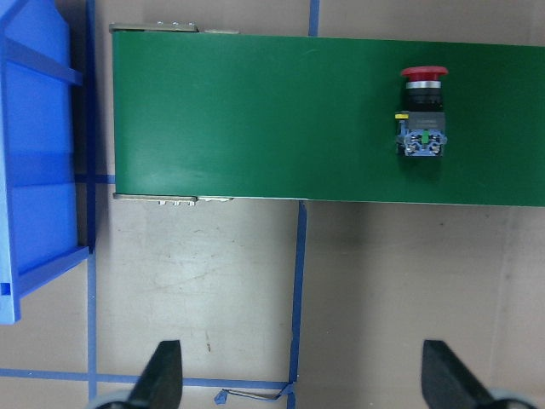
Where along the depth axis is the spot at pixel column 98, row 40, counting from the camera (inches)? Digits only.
16.7
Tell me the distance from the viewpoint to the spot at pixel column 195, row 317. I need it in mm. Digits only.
465
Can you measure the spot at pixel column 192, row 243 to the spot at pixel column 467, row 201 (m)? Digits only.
0.293
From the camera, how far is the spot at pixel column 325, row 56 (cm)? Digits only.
36.3
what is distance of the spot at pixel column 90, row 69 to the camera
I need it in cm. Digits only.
42.8
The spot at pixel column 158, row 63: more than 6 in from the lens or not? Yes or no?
yes
